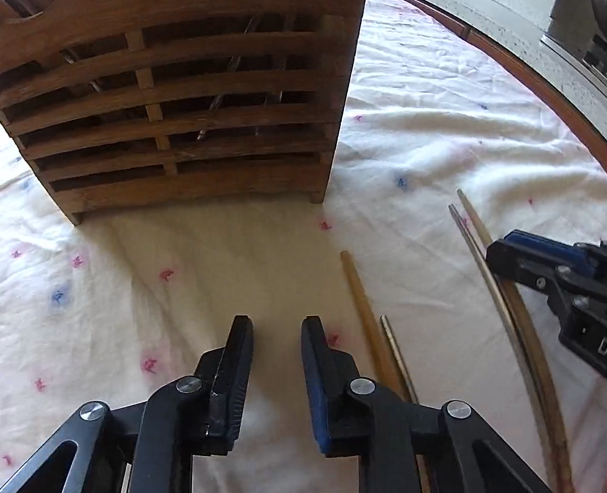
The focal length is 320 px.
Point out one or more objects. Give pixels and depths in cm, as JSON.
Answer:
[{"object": "metal chopstick", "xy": [396, 351], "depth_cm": 12.6}, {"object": "wooden chopstick", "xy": [362, 303], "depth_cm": 13.6}, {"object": "slatted wooden utensil holder", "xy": [178, 96], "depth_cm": 10.0}]

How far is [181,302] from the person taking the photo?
0.128m

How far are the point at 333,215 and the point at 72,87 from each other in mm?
131

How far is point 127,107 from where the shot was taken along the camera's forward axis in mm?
97

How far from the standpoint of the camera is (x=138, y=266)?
134mm

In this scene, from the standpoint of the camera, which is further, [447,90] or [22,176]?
[447,90]

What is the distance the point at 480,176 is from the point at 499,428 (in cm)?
15.6

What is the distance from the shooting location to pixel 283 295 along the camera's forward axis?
0.135m

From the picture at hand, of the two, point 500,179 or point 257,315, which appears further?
point 500,179

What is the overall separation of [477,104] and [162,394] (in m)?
0.319

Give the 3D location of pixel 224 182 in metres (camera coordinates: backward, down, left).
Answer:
(-0.143, -0.029, 0.036)

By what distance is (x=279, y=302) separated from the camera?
5.25 inches

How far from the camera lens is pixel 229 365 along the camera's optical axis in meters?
0.090

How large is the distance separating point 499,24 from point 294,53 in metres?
0.445

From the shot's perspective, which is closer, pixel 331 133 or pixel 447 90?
pixel 331 133

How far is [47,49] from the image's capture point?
0.066 metres

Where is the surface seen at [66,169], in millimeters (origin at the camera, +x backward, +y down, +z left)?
(-112, -35, 105)

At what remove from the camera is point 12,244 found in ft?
0.423
